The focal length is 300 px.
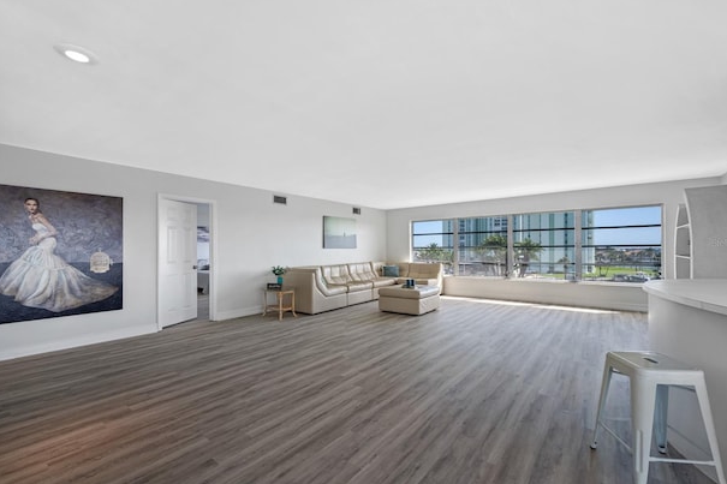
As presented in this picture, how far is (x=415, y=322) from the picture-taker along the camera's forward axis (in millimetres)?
5404

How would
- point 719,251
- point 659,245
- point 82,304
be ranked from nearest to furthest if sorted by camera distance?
point 719,251, point 82,304, point 659,245

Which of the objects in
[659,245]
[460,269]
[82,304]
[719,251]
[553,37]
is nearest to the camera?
[553,37]

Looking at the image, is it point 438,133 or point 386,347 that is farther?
point 386,347

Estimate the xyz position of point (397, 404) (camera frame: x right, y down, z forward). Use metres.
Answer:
(0.29, 1.37, 2.56)

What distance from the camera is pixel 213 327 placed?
17.3 ft

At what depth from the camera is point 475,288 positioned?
8205 millimetres

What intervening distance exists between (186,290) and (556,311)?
24.1 feet

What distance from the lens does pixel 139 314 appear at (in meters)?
4.84

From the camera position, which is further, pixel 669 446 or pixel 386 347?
pixel 386 347

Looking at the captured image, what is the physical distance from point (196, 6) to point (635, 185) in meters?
8.05

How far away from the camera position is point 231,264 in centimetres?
596

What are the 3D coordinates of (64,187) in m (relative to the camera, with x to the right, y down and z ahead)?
(-4.05, -0.73, 4.19)

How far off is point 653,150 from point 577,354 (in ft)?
9.51

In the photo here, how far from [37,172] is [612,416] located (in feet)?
22.2

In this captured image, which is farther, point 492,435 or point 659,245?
point 659,245

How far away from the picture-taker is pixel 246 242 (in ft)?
20.5

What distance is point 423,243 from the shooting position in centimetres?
959

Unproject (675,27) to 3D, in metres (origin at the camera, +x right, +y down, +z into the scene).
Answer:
(1.82, -1.25, 1.72)

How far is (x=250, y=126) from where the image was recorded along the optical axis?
3.22m

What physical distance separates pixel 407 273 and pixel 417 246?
3.99 ft

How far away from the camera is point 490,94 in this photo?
2.51m

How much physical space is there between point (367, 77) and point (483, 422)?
275cm
